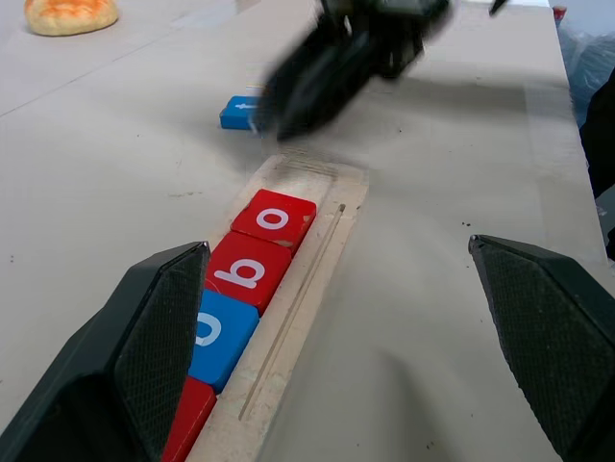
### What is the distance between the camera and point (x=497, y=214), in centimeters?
19.2

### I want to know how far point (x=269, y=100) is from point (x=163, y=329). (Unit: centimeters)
15.7

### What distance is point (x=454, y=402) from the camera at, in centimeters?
12.3

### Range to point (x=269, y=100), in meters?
0.201

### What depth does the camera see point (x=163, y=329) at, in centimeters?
7.2

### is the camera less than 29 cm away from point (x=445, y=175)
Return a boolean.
true

